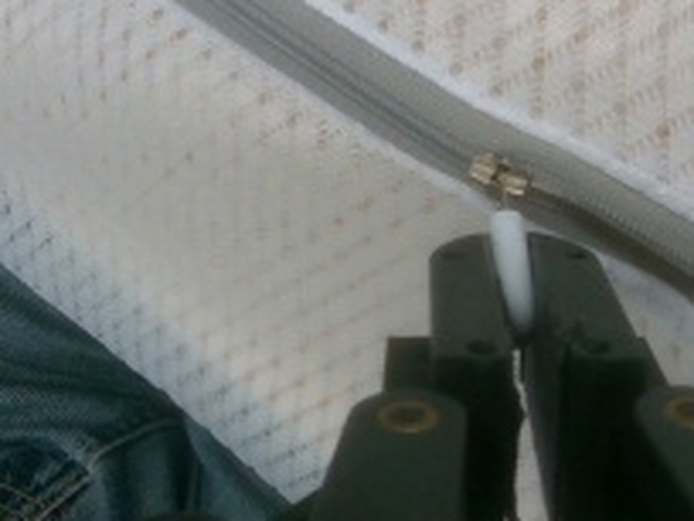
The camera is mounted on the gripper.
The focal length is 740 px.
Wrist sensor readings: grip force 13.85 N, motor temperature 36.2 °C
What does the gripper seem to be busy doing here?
It seems to be holding a zipper's pull tab to slide the zipper open or closed.
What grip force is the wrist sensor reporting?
13.85 N
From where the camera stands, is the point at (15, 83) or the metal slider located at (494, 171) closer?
the metal slider located at (494, 171)
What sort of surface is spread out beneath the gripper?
White, textured mesh-like fabric
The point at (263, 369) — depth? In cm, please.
17 centimeters
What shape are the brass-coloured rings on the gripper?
Round
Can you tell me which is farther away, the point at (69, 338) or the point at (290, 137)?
the point at (69, 338)
